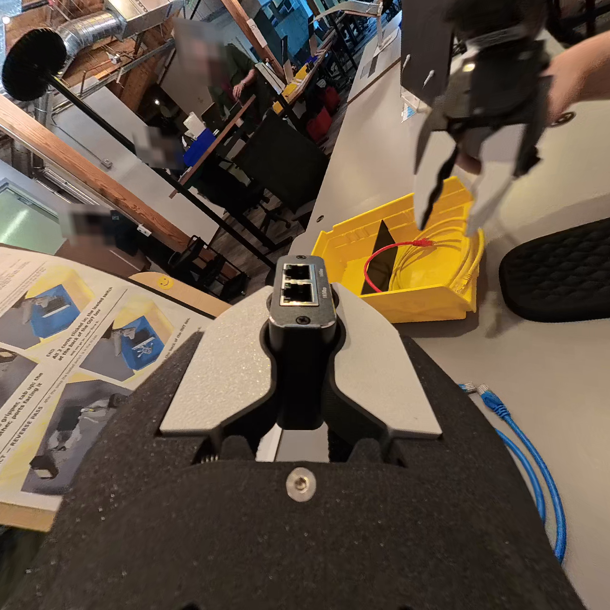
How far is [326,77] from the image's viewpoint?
4.749m

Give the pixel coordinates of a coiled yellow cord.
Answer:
(442, 260)

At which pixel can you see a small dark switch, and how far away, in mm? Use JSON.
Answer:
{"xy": [302, 316], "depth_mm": 83}

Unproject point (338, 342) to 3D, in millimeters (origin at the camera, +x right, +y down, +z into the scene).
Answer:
(12, 14, 93)

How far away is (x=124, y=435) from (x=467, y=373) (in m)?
0.372

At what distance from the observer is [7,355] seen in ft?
1.057

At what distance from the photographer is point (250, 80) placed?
2788 mm

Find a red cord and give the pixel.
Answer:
[423,243]

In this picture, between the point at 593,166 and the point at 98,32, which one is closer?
the point at 593,166

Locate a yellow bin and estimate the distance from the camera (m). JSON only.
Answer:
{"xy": [425, 307], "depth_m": 0.362}

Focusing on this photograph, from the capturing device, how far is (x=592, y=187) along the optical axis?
1.166 ft

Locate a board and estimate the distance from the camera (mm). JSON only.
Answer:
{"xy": [66, 346], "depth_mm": 345}

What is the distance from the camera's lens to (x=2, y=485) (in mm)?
275

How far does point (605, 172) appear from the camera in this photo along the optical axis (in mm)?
355

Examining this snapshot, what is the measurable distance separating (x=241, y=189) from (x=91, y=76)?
377.0 cm

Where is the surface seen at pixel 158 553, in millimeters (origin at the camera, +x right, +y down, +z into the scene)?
(-23, 40, 41)

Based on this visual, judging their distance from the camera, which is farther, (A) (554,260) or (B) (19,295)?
(B) (19,295)

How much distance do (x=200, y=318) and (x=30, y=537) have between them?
437.6cm

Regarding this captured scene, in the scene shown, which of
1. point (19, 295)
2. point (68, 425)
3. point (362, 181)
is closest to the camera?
point (68, 425)

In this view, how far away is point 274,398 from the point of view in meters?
0.073

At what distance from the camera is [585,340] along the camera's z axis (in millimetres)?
274

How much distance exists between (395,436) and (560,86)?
35.0 cm
